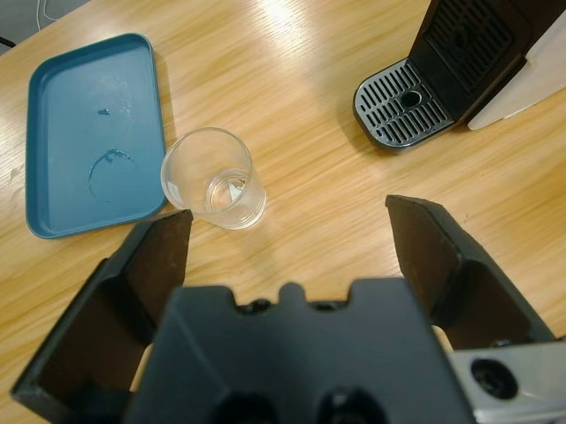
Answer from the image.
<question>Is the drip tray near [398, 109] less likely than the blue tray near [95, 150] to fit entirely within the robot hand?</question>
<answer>no</answer>
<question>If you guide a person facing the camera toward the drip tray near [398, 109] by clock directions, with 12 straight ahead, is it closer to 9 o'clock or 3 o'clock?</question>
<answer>9 o'clock</answer>
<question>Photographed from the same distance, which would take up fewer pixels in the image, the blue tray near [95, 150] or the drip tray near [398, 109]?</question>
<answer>the drip tray</answer>
